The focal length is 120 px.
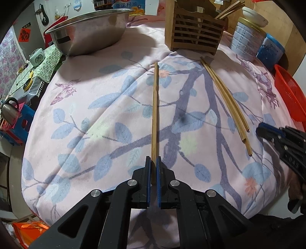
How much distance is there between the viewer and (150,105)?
0.531ft

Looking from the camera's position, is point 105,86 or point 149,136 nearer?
point 149,136

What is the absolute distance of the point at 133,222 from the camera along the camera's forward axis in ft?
0.311

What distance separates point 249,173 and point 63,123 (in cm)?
28.6

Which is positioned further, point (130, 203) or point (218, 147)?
point (218, 147)

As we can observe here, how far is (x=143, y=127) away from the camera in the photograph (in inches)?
5.78

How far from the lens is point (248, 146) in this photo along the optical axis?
13.7 centimetres

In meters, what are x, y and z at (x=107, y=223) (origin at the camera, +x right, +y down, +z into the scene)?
(-0.022, 0.044, 0.040)

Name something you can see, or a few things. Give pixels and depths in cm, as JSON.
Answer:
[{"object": "cloth", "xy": [107, 107], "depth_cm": 15.9}]

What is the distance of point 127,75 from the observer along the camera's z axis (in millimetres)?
190

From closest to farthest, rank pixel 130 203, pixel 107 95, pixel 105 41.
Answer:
pixel 130 203 < pixel 107 95 < pixel 105 41

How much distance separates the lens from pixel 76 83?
7.20 inches

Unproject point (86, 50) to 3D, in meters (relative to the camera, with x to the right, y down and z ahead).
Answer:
(-0.174, -0.207, 0.217)

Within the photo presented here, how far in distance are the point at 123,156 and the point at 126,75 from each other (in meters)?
0.143

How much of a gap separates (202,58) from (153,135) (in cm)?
23.6

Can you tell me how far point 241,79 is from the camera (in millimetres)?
216

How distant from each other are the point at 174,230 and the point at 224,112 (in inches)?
7.11

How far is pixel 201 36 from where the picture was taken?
20.9 centimetres
